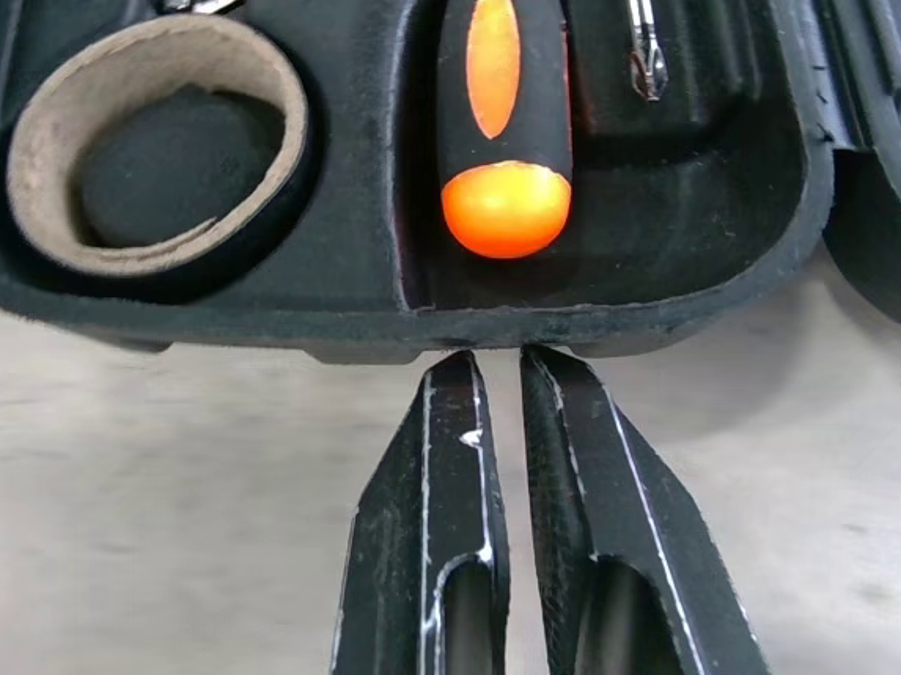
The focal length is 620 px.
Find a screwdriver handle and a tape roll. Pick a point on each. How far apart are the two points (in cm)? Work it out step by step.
Screwdriver handle: at (505, 156), depth: about 11.5 cm
Tape roll: at (165, 156), depth: about 13.2 cm
Offset in the image plane: about 7.1 cm
Depth offset = 13.2 - 11.5 = 1.7 cm
Straight-line distance = sqrt(offset in the image plane^2 + depth offset^2) = sqrt(7.1^2 + 1.7^2) = 7.3 cm
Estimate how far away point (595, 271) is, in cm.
12.7
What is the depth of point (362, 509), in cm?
6.6
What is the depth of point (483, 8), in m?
0.126
